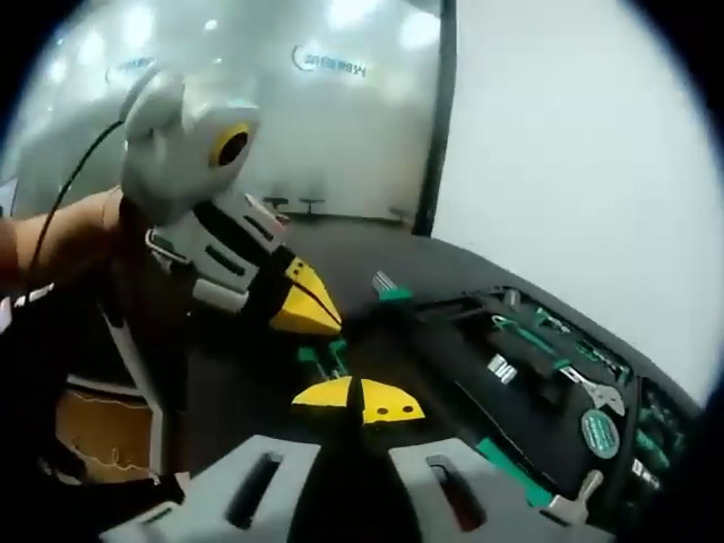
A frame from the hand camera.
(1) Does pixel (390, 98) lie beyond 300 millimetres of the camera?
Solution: yes
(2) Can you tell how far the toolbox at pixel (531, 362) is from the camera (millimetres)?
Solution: Estimated at 163 millimetres.
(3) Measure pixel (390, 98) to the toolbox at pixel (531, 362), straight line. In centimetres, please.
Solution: It's about 80.6 centimetres.
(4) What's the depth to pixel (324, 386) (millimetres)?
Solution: Estimated at 94 millimetres.
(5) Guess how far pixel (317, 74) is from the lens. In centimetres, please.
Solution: 52.0 centimetres.
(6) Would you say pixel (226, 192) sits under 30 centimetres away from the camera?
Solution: yes
